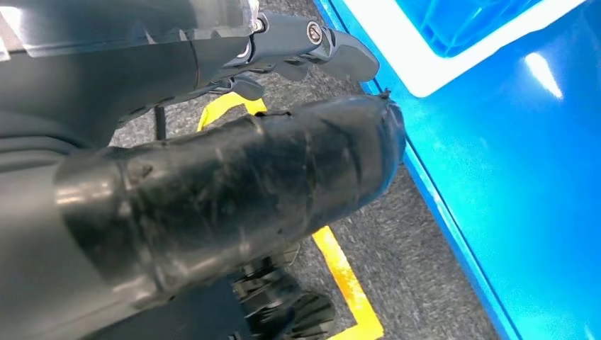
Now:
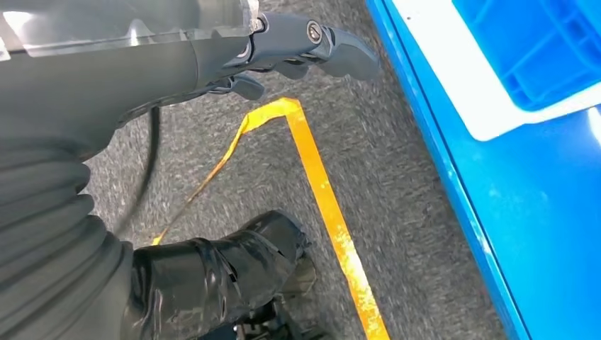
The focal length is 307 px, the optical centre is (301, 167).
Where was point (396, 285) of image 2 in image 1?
[370, 252]
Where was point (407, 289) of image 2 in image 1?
[381, 254]
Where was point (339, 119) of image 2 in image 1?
[297, 100]
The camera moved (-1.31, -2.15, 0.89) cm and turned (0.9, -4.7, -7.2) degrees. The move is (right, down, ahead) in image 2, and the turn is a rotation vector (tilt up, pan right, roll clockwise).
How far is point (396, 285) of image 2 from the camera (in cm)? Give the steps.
In image 1: (370, 252)
Lens distortion: small
Without the rotation = (370, 252) rotated by (-0.9, 4.7, 7.2) degrees = (385, 269)
Shift in y = 269 - 285 = -16 px
Pixels from centre = 269 - 167 = 102 px
Depth = (focal length * move down - pixels from centre * move ahead) / shift = (307 * (-2.15) - 102 * 0.89) / (-16) = (-660.05 - 90.78) / (-16) = -750.83 / (-16) = 46.9 cm
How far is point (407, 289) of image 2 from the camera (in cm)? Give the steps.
In image 1: (381, 254)
Lens distortion: small
Without the rotation = (381, 254) rotated by (-0.9, 4.7, 7.2) degrees = (397, 273)
Shift in y = 273 - 289 = -16 px
Pixels from centre = 273 - 167 = 106 px
Depth = (focal length * move down - pixels from centre * move ahead) / shift = (307 * (-2.15) - 106 * 0.89) / (-16) = (-660.05 - 94.34) / (-16) = -754.39 / (-16) = 47.1 cm
